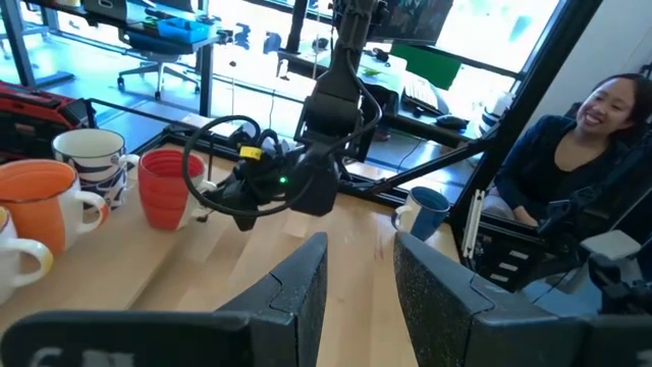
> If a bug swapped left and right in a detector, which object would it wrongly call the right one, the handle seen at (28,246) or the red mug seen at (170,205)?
the handle
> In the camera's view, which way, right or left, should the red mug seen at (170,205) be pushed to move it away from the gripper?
left
